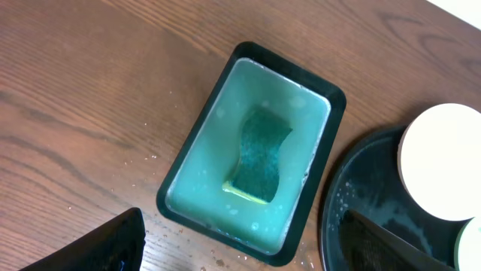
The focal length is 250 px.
### Current distance from fingertips to the green sponge at column 252, row 183 in centimeters?
23.2 centimetres

### Quick check: fingertips to the black tray at column 373, row 194, along the approach axis, how far in centimeters?
23.0 centimetres

### Determine if the black tray at column 373, row 194 is positioned left of the end effector. (yes/no)
No

